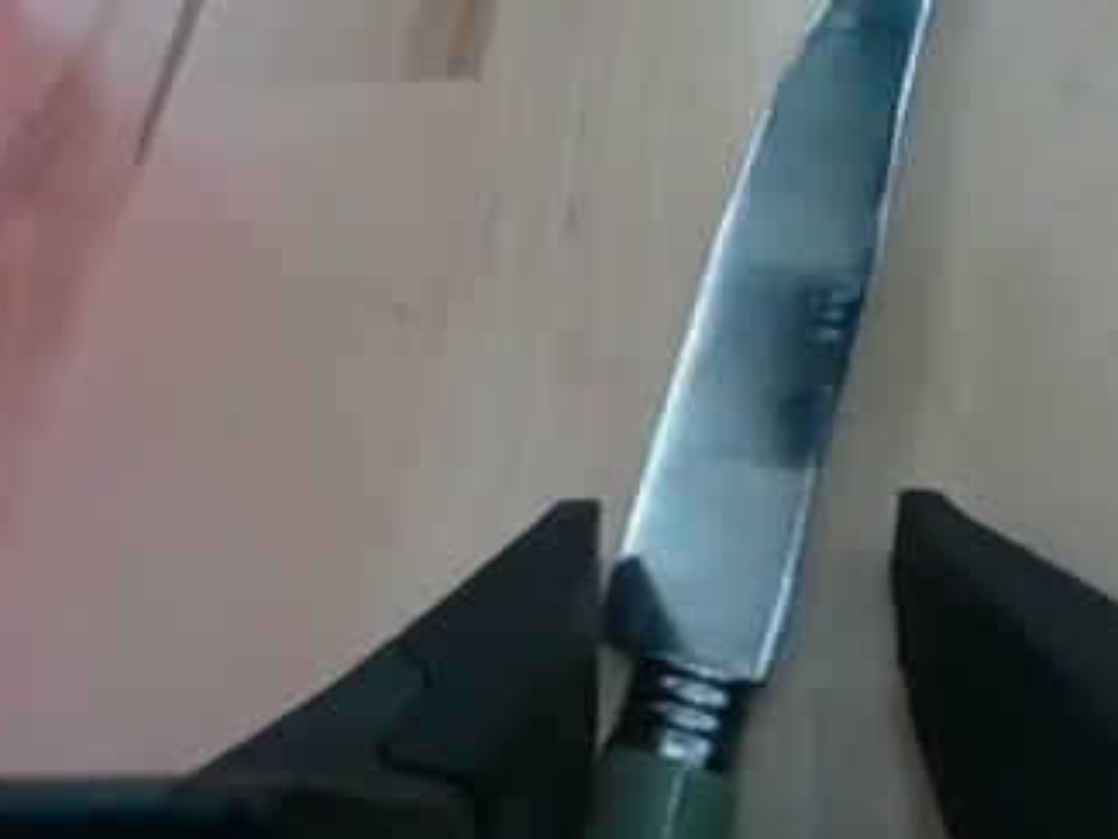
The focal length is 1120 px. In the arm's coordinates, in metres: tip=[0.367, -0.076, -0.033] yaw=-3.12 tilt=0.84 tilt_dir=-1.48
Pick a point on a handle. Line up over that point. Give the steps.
Handle: at (658, 809)
Where the gripper would land: (752, 548)
Error right in the image ≈ -0.010 m
Error up in the image ≈ -0.025 m
Image right, in the arm's axes = (cos(yaw), sin(yaw)) = (cos(-3.12), sin(-3.12)) = (-1.000, -0.022)
Image up, in the arm's axes = (-sin(yaw), cos(yaw)) = (0.022, -1.000)
Move = error right · image right + error up · image up = -0.010 · (-1.000, -0.022) + (-0.025) · (0.022, -1.000) = (0.009, 0.025) m
Goal = tip + move = (0.367, -0.076) + (0.009, 0.025) = (0.376, -0.051) m
Distance to move = √(0.009² + 0.025²) = 0.027 m
Lined up to begin with (within 0.02 m)? 0.027 ≥ 0.02, so no
